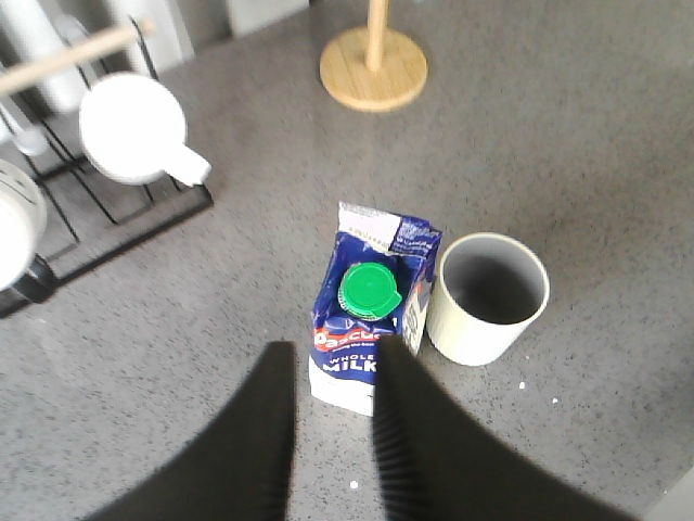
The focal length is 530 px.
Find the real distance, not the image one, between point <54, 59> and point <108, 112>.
5.9 centimeters
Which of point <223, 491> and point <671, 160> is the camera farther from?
point <671, 160>
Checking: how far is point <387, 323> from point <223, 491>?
25.2 centimeters
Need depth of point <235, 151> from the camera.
60.6 centimeters
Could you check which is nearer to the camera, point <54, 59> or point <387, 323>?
point <387, 323>
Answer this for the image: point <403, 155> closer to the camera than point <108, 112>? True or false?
false
